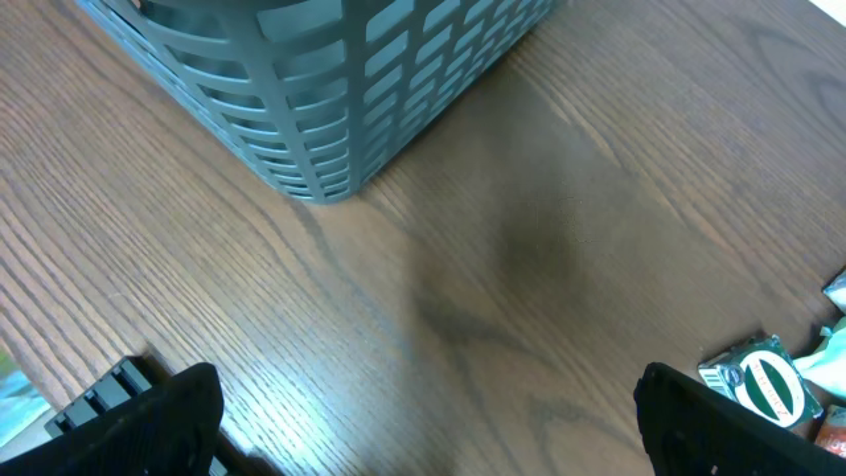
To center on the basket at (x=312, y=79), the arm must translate left.
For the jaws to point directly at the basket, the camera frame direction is up.
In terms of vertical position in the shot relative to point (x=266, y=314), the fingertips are further down.
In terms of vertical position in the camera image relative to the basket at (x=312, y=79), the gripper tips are further down.
